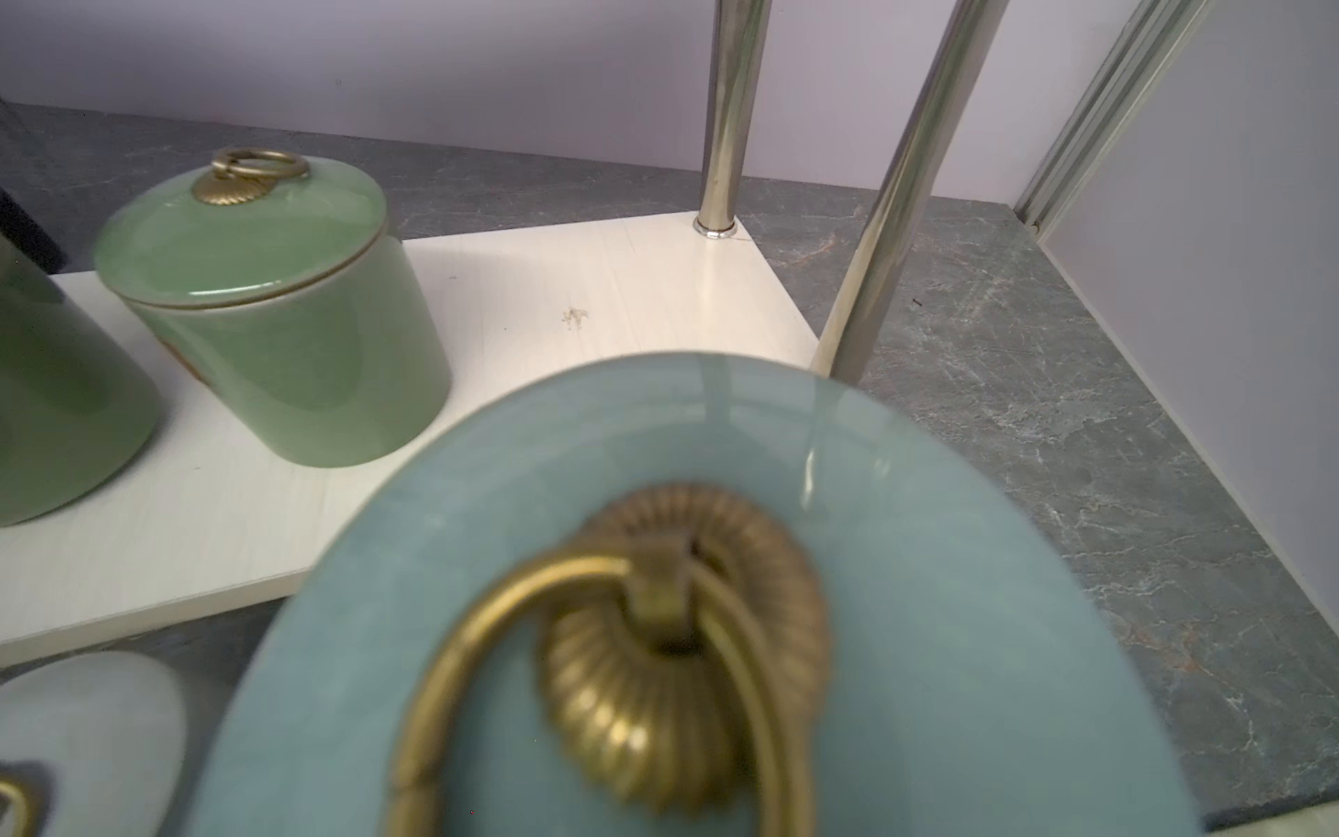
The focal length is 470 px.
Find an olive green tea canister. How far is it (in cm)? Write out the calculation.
Position in the image: (253, 257)
Edge pixels: (206, 383), (386, 207)
Apparent size = √((386 - 206)² + (383 - 207)²) = 252 px
Actual size ≈ 8.0 cm
Distance = focal length × actual size / apparent size = 470 × 8.0 / 252 = 14.9 cm
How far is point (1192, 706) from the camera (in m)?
0.229
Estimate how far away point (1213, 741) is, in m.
0.220
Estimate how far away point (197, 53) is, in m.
0.470
